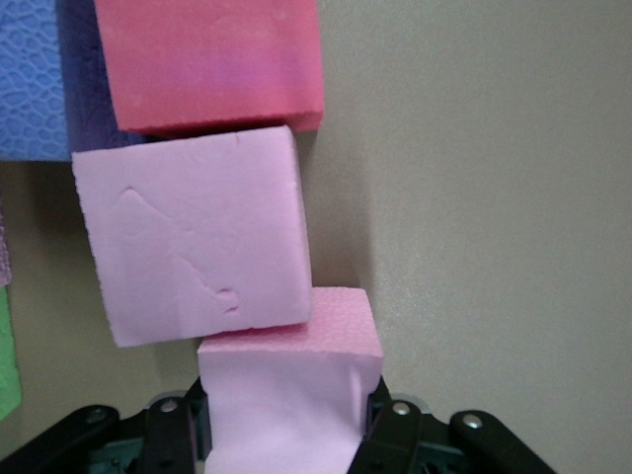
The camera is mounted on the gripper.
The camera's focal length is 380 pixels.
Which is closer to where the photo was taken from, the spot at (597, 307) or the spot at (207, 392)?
That would be the spot at (207, 392).
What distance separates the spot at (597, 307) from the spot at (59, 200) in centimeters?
That's roughly 25.7 cm.
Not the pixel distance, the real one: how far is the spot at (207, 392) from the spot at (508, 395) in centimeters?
Roughly 15.3 cm.
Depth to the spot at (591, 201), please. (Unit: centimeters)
Looks like 17.7 cm.
